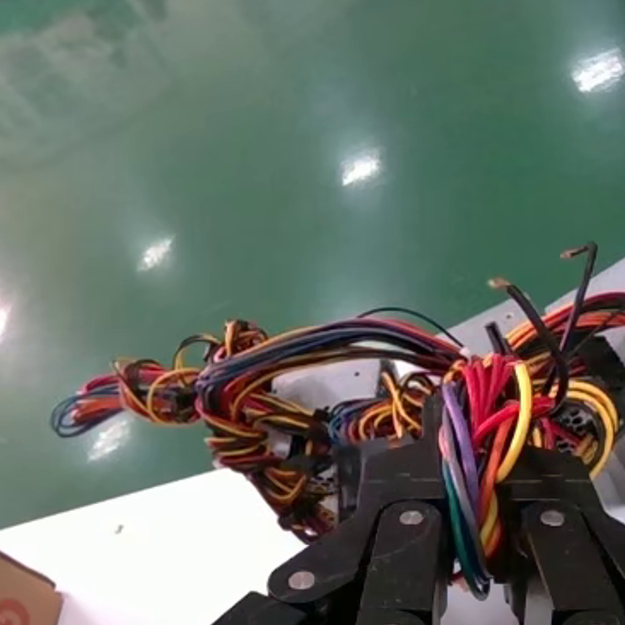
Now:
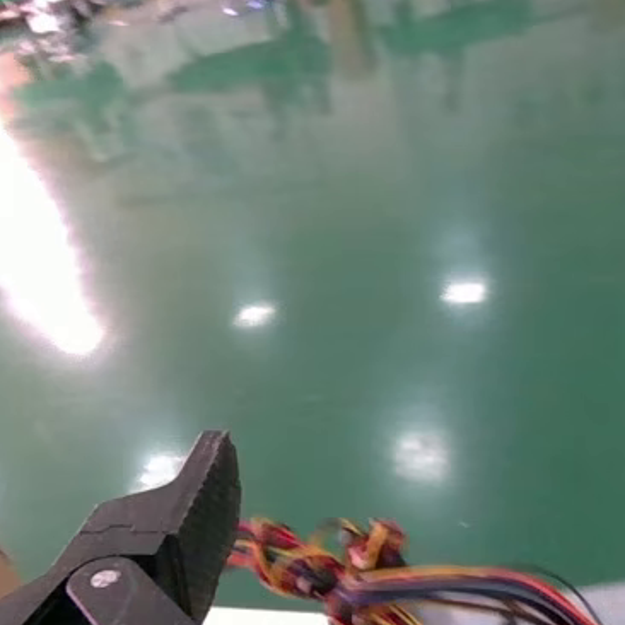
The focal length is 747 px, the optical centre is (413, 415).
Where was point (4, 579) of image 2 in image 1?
out of view
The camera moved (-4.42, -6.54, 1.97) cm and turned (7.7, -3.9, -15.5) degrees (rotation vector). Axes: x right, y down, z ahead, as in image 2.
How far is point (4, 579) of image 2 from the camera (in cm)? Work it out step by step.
In image 1: out of view, so can't triangulate
Estimated depth ≈ 50.3 cm
